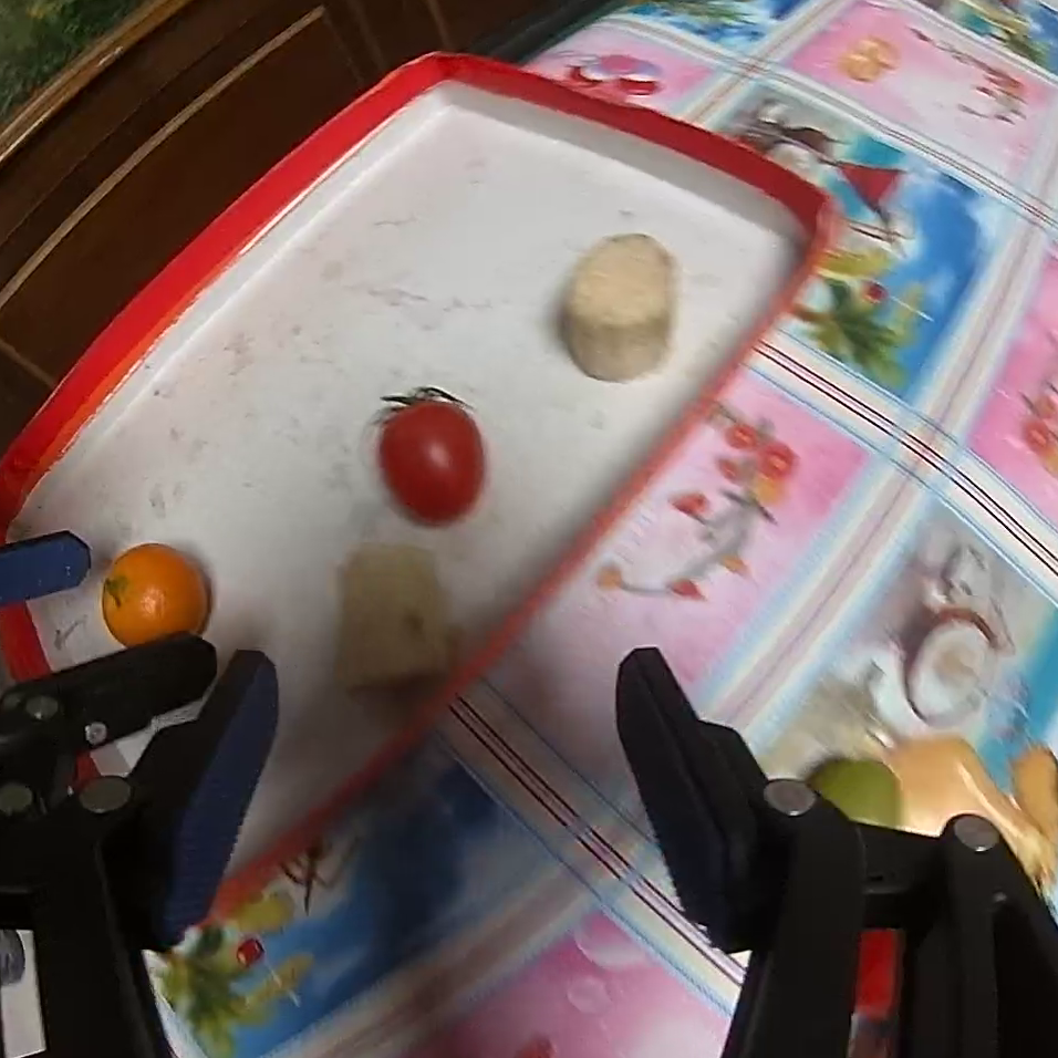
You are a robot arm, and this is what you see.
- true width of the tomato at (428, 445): 1 in
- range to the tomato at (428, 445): 7 in
